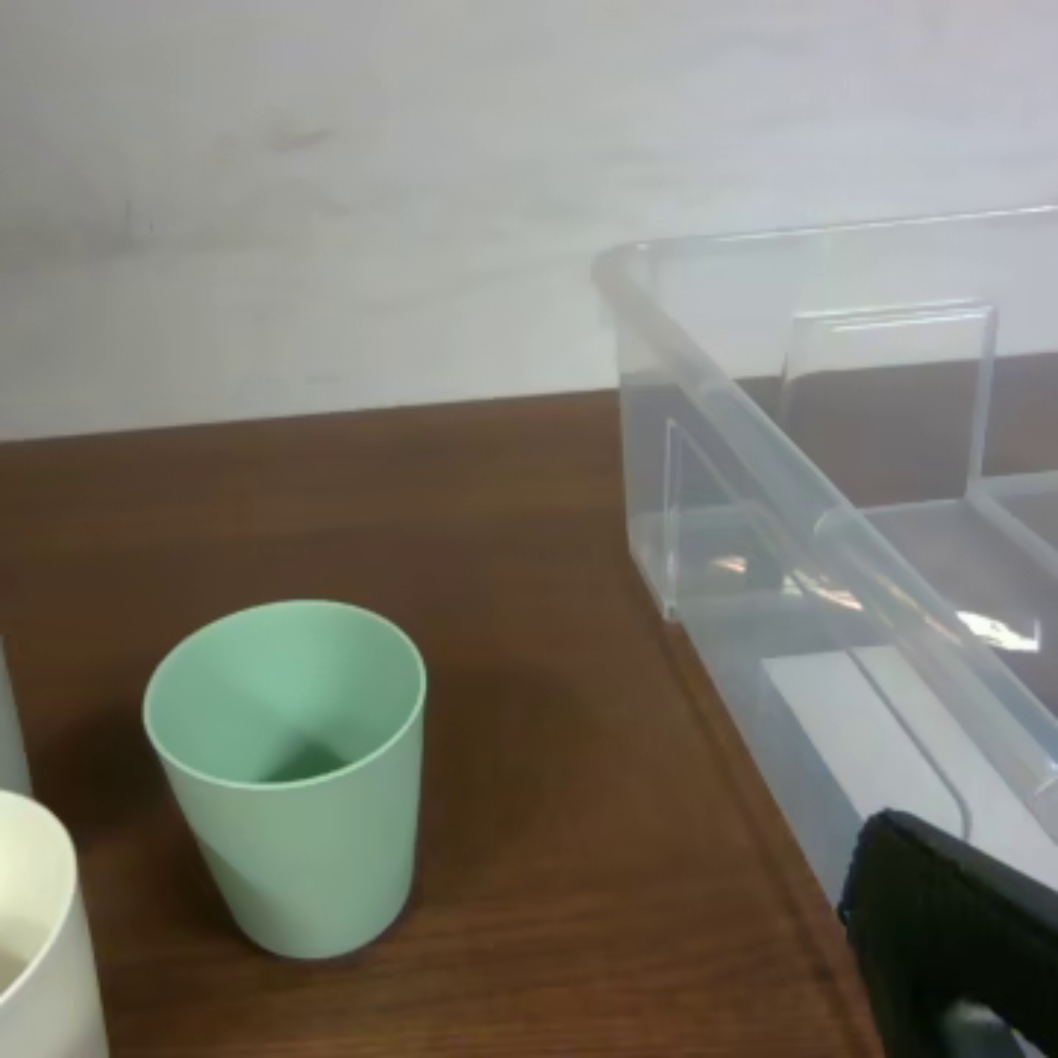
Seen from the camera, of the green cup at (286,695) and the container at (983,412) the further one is the container.
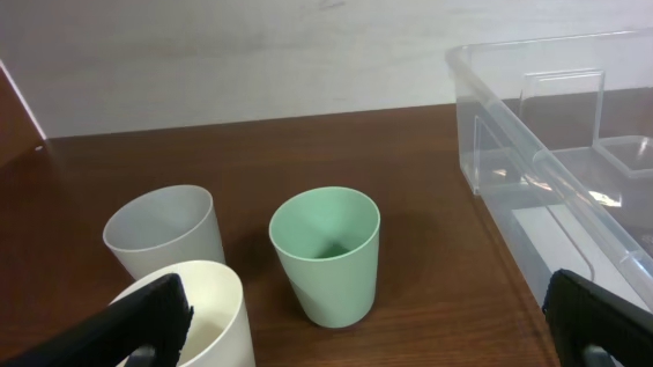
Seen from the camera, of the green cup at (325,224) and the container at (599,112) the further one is the container.
